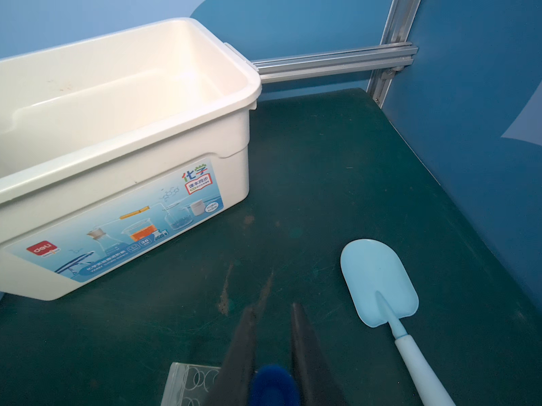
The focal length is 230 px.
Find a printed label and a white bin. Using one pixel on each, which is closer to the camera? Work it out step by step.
Printed label: pixel (100, 239), depth: about 23.2 cm
White bin: pixel (96, 134), depth: about 34.6 cm
Depths: 23.2 < 34.6
Closer to the camera: printed label
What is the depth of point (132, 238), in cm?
25.7
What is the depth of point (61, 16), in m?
0.35
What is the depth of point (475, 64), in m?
0.33
